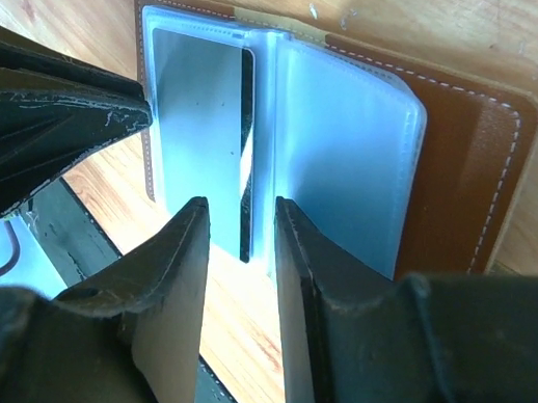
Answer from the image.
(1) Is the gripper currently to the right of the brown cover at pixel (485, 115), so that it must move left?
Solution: no
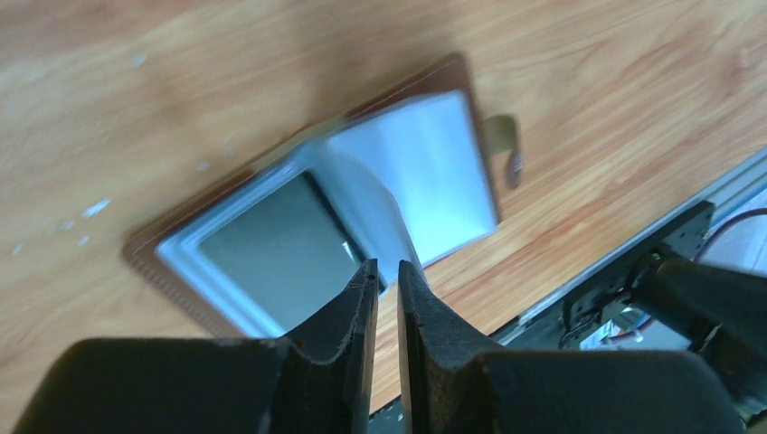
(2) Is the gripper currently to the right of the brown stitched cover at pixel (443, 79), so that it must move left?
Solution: no
